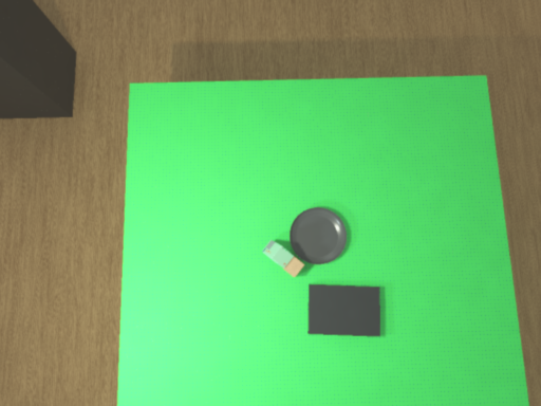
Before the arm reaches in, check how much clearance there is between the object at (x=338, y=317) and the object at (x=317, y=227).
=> 5.2 centimeters
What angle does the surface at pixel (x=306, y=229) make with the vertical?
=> 90°
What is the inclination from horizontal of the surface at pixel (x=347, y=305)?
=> 0°
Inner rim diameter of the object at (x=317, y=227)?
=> 15.4 centimeters
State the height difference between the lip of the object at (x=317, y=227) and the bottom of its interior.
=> 1.9 centimeters
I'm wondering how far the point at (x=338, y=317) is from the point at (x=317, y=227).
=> 24.5 centimeters
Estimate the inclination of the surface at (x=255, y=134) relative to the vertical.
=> 90°
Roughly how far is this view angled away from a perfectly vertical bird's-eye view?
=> 11°
